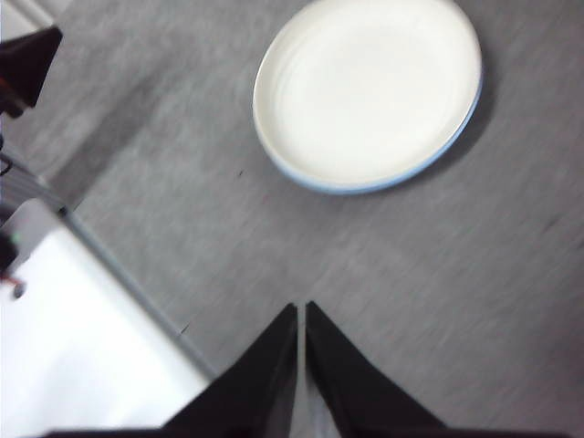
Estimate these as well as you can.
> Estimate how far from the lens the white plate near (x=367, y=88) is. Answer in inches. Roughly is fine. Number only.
16
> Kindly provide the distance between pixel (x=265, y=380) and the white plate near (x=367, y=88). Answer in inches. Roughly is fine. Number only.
14
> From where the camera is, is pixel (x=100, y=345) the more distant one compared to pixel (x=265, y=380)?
Yes
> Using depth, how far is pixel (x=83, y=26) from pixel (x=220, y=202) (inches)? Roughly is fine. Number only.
17
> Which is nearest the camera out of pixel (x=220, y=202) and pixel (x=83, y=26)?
pixel (x=220, y=202)
